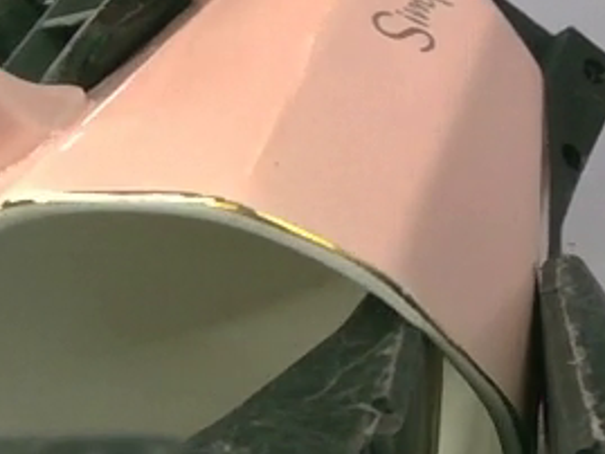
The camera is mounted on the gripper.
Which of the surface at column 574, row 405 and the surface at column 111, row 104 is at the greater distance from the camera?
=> the surface at column 111, row 104
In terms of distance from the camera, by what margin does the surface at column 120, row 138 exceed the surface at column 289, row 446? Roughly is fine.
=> 40 mm
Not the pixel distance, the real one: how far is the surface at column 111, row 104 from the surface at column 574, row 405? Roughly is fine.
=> 73 mm
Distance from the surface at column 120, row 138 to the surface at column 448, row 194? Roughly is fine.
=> 40 mm
